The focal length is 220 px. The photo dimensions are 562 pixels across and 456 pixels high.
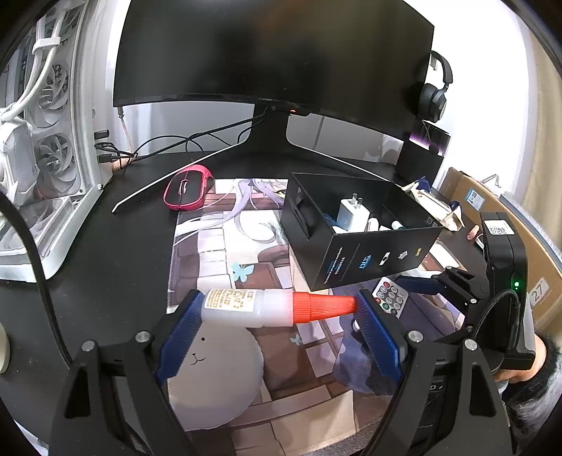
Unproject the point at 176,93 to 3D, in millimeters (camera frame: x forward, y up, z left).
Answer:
(247, 210, 156)

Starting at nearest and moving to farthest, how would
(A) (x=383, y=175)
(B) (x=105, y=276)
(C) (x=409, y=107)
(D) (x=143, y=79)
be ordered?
(B) (x=105, y=276) < (D) (x=143, y=79) < (C) (x=409, y=107) < (A) (x=383, y=175)

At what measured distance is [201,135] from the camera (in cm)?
39.8

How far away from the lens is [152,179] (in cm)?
33.9

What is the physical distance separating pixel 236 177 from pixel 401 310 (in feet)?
1.095

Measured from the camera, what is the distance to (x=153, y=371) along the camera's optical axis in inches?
2.02

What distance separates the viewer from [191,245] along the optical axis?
230 millimetres

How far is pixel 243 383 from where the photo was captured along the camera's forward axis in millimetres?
127

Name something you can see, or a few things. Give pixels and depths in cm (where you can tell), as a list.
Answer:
- white PC case (42, 140)
- monitor stand (270, 140): 48.7 cm
- pink mouse (188, 189): 26.8 cm
- black open box (369, 260): 20.0 cm
- cardboard box (467, 196)
- white charger (351, 210): 25.3 cm

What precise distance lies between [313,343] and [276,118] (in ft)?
1.531

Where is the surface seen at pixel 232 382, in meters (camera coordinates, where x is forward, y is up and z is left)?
(0.126, -0.108, 0.034)

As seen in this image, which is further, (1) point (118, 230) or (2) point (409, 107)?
(2) point (409, 107)

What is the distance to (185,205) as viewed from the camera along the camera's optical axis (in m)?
0.261

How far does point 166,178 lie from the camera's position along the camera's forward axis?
0.317 meters

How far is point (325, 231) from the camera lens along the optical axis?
17.6 cm

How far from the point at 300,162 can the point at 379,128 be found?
20.1 centimetres

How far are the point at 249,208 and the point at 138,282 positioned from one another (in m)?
0.181

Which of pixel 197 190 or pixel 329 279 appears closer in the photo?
pixel 329 279
